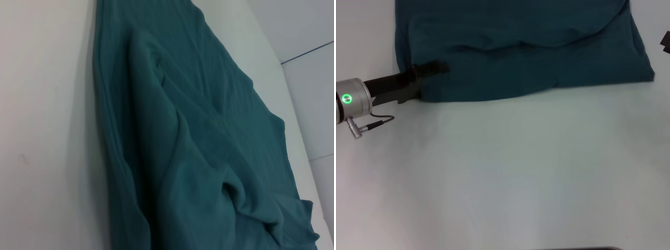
- distance camera the table at pixel (42, 130)
Tell me briefly.
- Close to 16.0 centimetres.
- does the camera sit more than 40 centimetres from pixel (13, 10)
Yes or no?
- No.
- How far are pixel (13, 10) and the table at pixel (42, 130) from each other? Tell me briefly.
- About 6.8 centimetres, straight-line.
